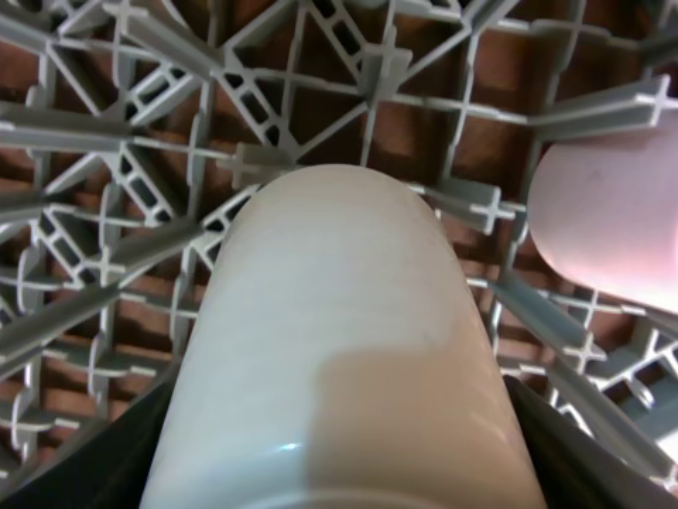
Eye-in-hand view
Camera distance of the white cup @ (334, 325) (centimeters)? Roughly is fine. The camera is separated from the white cup @ (334, 325) by 7 centimeters.
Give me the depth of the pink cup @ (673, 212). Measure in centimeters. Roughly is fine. From where the picture was taken, the pink cup @ (673, 212) is about 12 centimeters away.
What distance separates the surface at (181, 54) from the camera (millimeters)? The range from the camera to the surface at (181, 54) is 175 millimeters.
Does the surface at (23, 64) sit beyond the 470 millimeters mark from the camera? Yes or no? No
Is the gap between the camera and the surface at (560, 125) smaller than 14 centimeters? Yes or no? No
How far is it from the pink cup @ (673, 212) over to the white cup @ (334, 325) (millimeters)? Measured in 3D, the distance from the pink cup @ (673, 212) to the white cup @ (334, 325) is 104 millimeters.
